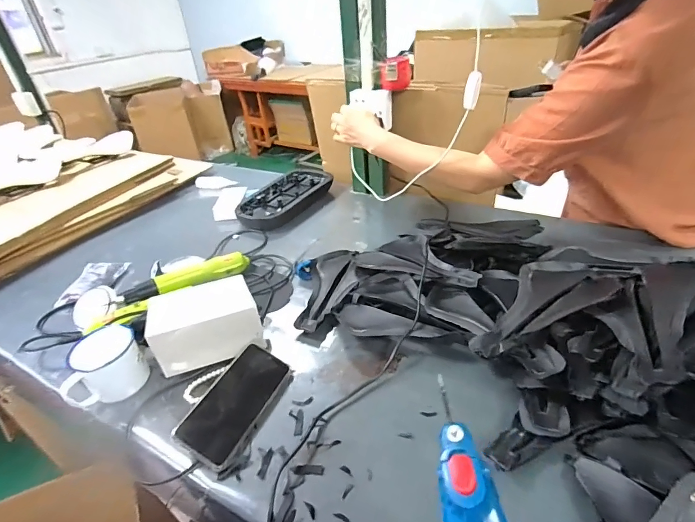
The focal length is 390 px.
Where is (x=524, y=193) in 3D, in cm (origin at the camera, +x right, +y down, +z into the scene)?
(102.6, -38.9, 223.5)

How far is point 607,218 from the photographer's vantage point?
828mm

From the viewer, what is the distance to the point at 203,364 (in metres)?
0.616

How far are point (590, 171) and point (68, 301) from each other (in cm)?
107.0

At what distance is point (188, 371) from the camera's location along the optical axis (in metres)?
0.611

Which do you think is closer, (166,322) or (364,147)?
(166,322)

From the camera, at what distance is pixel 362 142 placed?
0.791 metres

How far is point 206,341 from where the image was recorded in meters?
0.597

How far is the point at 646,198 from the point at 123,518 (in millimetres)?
1324

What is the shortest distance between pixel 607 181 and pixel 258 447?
808 mm

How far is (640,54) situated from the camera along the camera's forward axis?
0.530 metres

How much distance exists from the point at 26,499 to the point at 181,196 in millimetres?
784

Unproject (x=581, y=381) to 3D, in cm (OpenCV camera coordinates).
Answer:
(28.5, 14.6, 47.1)

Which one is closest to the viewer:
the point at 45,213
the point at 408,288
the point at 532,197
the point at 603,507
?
the point at 603,507

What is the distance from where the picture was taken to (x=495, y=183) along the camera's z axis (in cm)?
70.4

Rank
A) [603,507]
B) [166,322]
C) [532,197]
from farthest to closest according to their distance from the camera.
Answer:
1. [532,197]
2. [166,322]
3. [603,507]

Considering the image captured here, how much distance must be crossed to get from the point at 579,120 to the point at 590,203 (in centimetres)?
29.5

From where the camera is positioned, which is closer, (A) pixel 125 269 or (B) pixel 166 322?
(B) pixel 166 322

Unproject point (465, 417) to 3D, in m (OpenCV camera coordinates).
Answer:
(0.154, 0.205, 0.506)

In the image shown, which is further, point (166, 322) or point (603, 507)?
point (166, 322)

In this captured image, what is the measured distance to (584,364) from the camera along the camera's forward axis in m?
0.475

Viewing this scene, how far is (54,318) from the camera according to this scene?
756 millimetres

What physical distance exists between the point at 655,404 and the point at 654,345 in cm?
6.2
